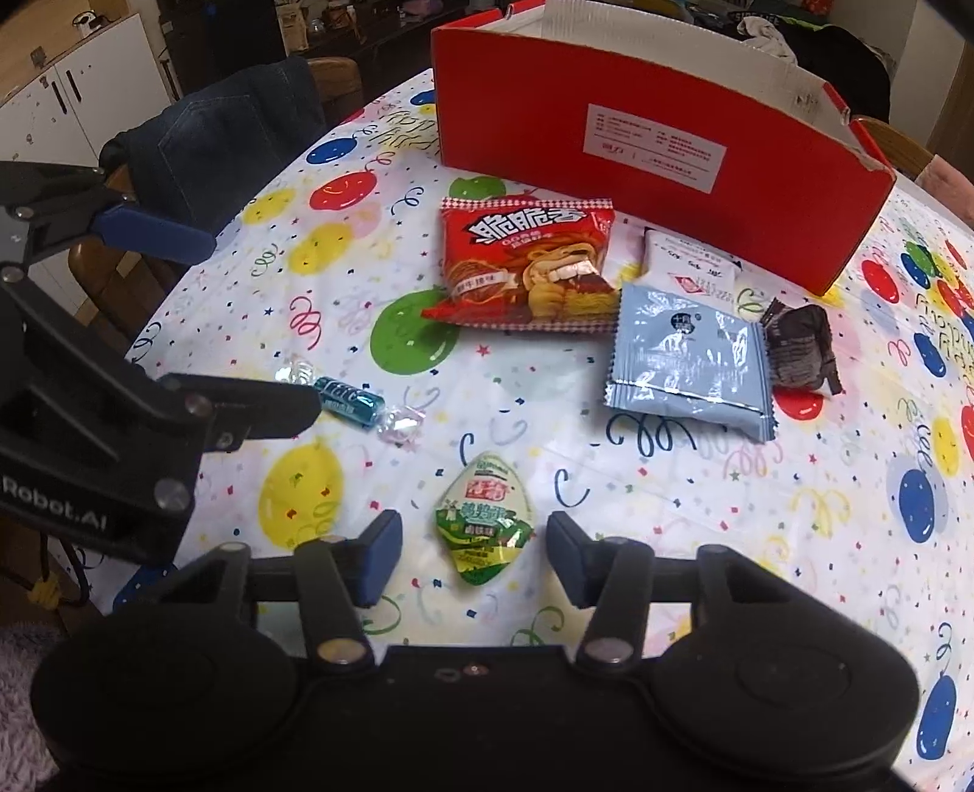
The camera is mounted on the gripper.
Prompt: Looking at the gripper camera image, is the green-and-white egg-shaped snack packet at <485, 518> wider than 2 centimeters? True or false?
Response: True.

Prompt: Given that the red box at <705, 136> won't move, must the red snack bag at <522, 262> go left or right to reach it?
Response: right

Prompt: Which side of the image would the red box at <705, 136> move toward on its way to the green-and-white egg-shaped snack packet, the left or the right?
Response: left

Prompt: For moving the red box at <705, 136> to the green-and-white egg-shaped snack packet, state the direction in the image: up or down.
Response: down

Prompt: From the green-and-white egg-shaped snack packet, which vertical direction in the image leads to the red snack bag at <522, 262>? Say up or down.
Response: up

